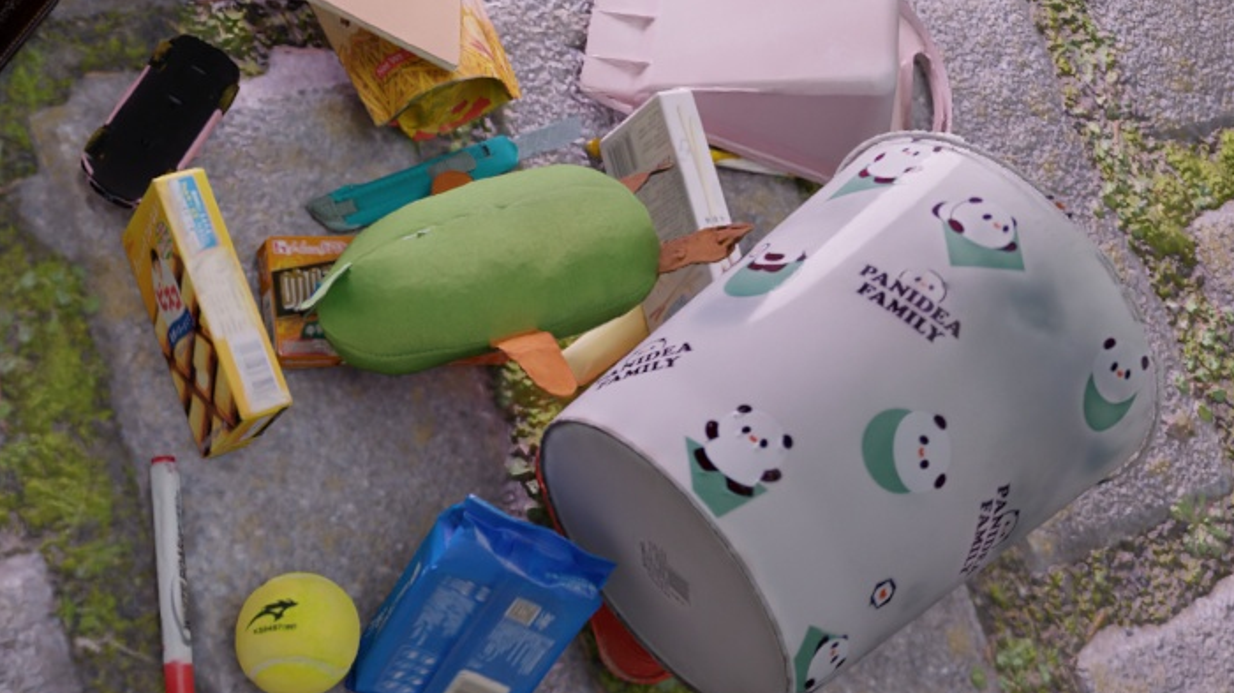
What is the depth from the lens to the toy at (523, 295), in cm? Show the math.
Edge pixels: (298, 311), (747, 226)
Actual size parallel to the image plane ~ 25.7 cm
Size in the image = sqrt((747 - 298)**2 + (311 - 226)**2) = 457 px
Focal length ~ 1620 px
Distance = focal length * actual size / size in the image = 1620 * 25.7 / 457 = 91.1 cm
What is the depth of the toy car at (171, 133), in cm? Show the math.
Edge pixels: (216, 46), (101, 196)
Actual size parallel to the image plane ~ 10.9 cm
Size in the image = sqrt((216 - 101)**2 + (196 - 46)**2) = 189 px
Distance = focal length * actual size / size in the image = 1620 * 10.9 / 189 = 93.4 cm
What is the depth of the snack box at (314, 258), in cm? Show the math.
Edge pixels: (277, 360), (502, 355)
Actual size parallel to the image plane ~ 13.4 cm
Size in the image = sqrt((502 - 277)**2 + (360 - 355)**2) = 225 px
Distance = focal length * actual size / size in the image = 1620 * 13.4 / 225 = 96.5 cm
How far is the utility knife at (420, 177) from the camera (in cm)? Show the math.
Edge pixels: (316, 222), (579, 119)
Actual size parallel to the image plane ~ 17.7 cm
Size in the image = sqrt((579 - 316)**2 + (222 - 119)**2) = 282 px
Distance = focal length * actual size / size in the image = 1620 * 17.7 / 282 = 101.7 cm
